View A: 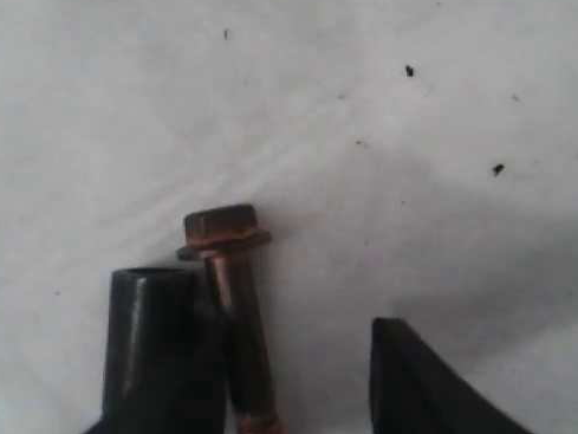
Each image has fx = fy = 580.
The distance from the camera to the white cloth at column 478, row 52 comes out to 130 mm.
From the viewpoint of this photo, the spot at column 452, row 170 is 130 mm away.
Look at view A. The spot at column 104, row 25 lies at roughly 125 mm from the camera.
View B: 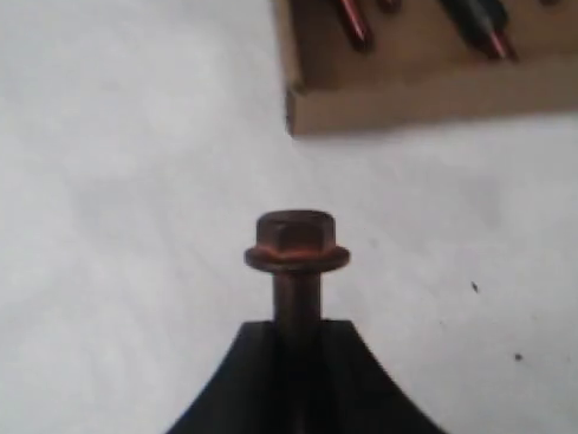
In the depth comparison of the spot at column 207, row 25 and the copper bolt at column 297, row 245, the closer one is the copper bolt at column 297, row 245.
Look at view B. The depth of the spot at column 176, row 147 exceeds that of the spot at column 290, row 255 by 146 mm.
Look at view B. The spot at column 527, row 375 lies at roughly 242 mm from the camera.
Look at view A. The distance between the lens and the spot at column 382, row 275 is 130 mm.
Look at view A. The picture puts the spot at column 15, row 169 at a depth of 125 mm.
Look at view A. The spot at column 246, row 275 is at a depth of 114 mm.
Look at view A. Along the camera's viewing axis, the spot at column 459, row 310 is 131 mm out.
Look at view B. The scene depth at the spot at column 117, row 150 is 247 mm.
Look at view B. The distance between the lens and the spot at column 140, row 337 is 239 mm.
